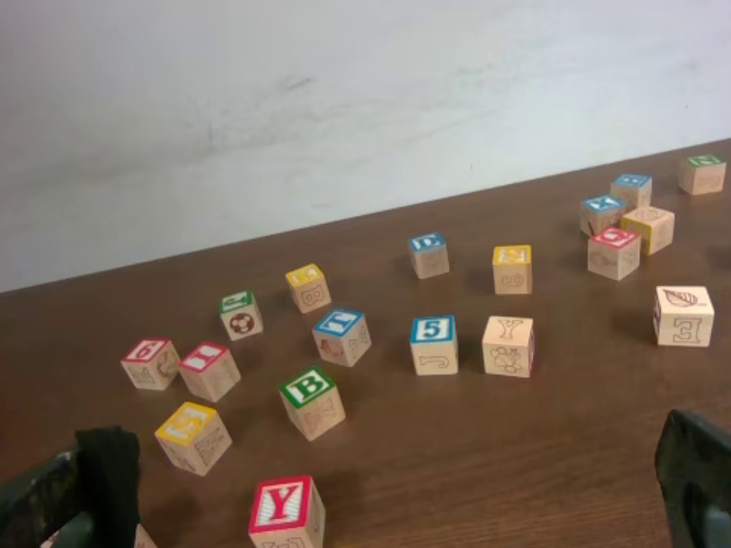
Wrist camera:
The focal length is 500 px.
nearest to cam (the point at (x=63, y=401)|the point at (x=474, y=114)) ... the point at (x=63, y=401)
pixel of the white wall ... (x=351, y=92)
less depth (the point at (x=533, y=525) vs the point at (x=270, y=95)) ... the point at (x=533, y=525)
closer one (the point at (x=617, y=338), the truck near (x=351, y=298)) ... no truck in this image
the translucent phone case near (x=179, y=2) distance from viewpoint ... not in frame
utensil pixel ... not in frame
